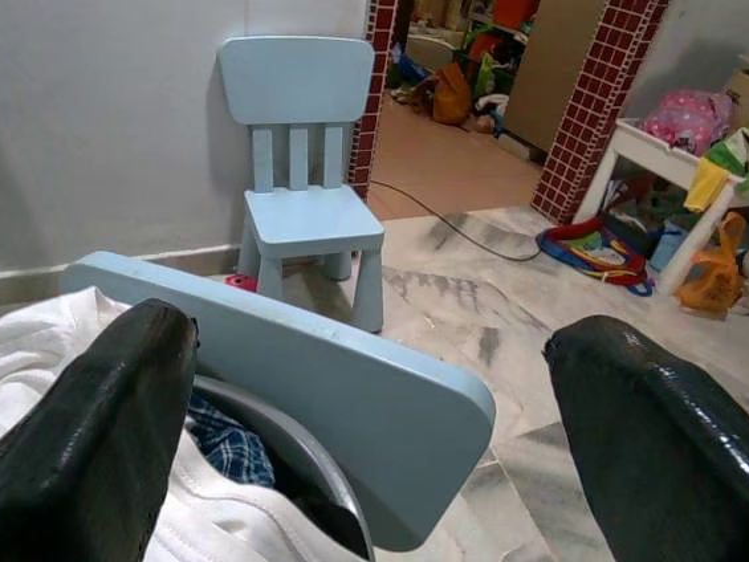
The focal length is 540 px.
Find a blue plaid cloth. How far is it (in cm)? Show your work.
Pixel: (232, 449)
Edges: (194, 422), (273, 479)
Apparent size = √((273 - 194)² + (479 - 422)²) = 97 px
Actual size ≈ 6.5 cm
Depth = focal length × actual size / apparent size = 540 × 6.5 / 97 = 36.2 cm
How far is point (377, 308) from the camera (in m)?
1.328
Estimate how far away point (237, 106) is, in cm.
123.4
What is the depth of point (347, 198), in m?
1.351
